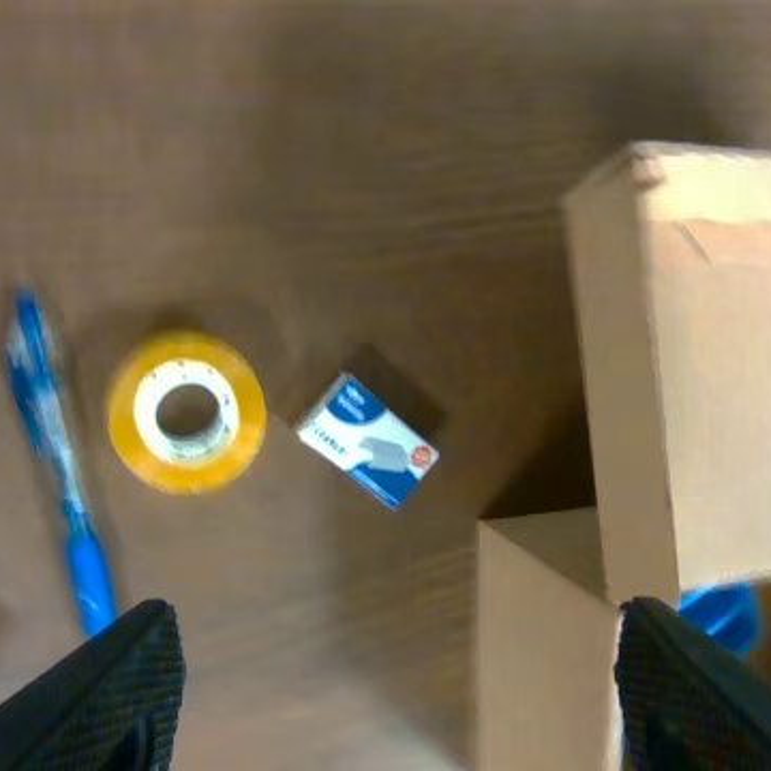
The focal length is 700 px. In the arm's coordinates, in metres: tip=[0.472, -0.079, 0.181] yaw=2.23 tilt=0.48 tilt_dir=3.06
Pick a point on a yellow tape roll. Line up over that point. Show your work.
Yellow tape roll: pixel (185, 463)
Where the gripper would land: (249, 429)
Offset right in the picture ≈ -0.023 m
Offset up in the picture ≈ -0.011 m
Picture right, in the arm's axes = (cos(yaw), sin(yaw)) = (cos(2.23), sin(2.23)) = (-0.612, 0.790)
Picture up, in the arm's axes = (-sin(yaw), cos(yaw)) = (-0.790, -0.612)
Move = offset right × picture right + offset up × picture up = -0.023 × (-0.612, 0.790) + (-0.011) × (-0.790, -0.612) = (0.023, -0.011) m
Target = tip + move = (0.472, -0.079) + (0.023, -0.011) = (0.495, -0.090) m
Distance to move = √(0.023² + (-0.011)²) = 0.025 m
Already lined up (within 0.02 m)? 0.025 ≥ 0.02, so no
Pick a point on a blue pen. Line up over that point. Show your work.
Blue pen: pixel (28, 341)
Where the gripper would land: (249, 429)
Offset right in the picture ≈ -0.073 m
Offset up in the picture ≈ 0.033 m
Picture right, in the arm's axes = (cos(yaw), sin(yaw)) = (cos(2.23), sin(2.23)) = (-0.612, 0.790)
Picture up, in the arm's axes = (-sin(yaw), cos(yaw)) = (-0.790, -0.612)
Move = offset right × picture right + offset up × picture up = -0.073 × (-0.612, 0.790) + 0.033 × (-0.790, -0.612) = (0.019, -0.078) m
Target = tip + move = (0.472, -0.079) + (0.019, -0.078) = (0.491, -0.157) m
Distance to move = √(0.019² + (-0.078)²) = 0.080 m
Already lined up (within 0.02 m)? 0.080 ≥ 0.02, so no
